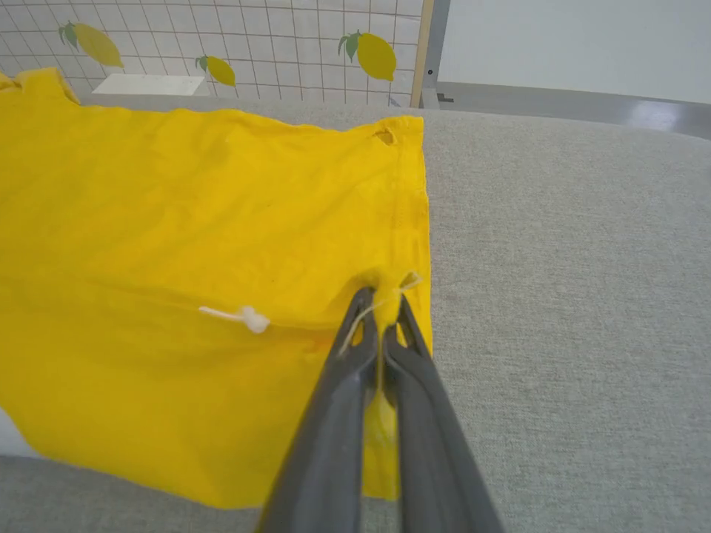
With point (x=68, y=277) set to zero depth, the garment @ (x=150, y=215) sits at 3.5 cm.
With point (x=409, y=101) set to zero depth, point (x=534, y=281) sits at -61.4 cm.
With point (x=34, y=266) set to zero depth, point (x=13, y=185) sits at 4.6 cm.
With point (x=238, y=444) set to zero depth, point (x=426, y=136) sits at 15.5 cm.
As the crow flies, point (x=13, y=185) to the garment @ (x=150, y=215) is 10.7 cm.
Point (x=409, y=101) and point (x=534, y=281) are 72.3 cm apart.
